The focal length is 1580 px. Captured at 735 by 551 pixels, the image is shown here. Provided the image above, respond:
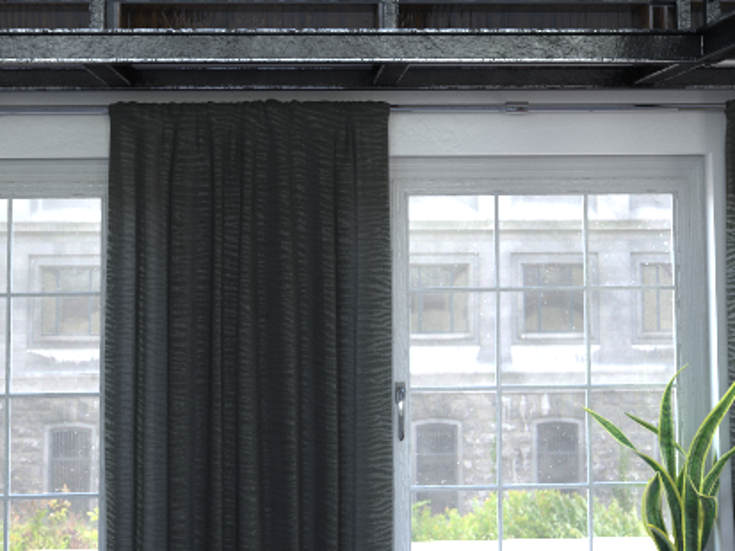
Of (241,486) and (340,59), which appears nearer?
(340,59)

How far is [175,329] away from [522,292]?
1225 millimetres

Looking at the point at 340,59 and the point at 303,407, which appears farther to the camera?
the point at 303,407

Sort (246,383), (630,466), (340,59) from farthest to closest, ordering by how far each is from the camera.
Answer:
(630,466), (246,383), (340,59)

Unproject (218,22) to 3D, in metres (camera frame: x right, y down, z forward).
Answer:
(-0.51, -0.87, 5.36)

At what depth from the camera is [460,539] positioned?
560 centimetres

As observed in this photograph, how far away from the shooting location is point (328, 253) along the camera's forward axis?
5271mm

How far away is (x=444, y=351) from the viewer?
5.58m

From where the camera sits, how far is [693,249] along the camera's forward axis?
5.59 m

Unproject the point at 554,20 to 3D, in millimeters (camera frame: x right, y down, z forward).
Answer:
(649, -884, 5406)

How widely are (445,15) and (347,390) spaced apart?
4.33ft

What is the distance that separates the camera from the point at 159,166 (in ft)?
17.3

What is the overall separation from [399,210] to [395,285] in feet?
0.85

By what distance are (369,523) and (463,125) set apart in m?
1.37

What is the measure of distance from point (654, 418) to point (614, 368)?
222mm

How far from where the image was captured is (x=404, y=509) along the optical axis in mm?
5558

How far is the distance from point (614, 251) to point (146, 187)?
1656mm

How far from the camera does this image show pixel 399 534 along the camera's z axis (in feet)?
18.2

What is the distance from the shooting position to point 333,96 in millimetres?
5390

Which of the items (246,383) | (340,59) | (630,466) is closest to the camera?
(340,59)

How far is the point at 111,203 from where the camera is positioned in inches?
209

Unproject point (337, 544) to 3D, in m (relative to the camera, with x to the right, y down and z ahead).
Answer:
(-0.10, 0.87, 5.30)
